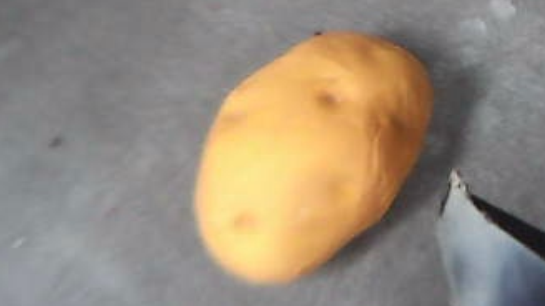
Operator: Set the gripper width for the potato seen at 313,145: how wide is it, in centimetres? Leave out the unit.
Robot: 6.1
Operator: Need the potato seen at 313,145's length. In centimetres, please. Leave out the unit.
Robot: 9.4
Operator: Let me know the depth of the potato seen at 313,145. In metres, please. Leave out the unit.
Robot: 0.234
